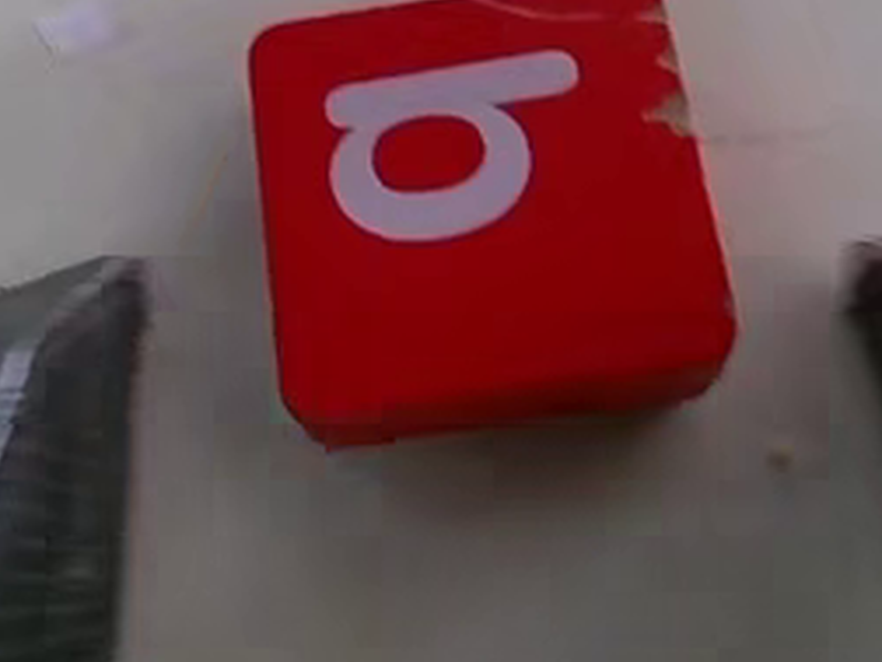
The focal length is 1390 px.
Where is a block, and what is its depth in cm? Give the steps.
Location: (488, 201)
Edges: (267, 240), (700, 178)
Apparent size = √((700 − 267)² + (240 − 178)²) = 437 px
True size ≈ 3.1 cm
Distance = focal length × true size ÷ apparent size = 1390 × 3.1 ÷ 437 = 9.9 cm
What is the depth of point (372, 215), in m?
0.098
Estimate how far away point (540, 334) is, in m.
0.094
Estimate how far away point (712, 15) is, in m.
0.121
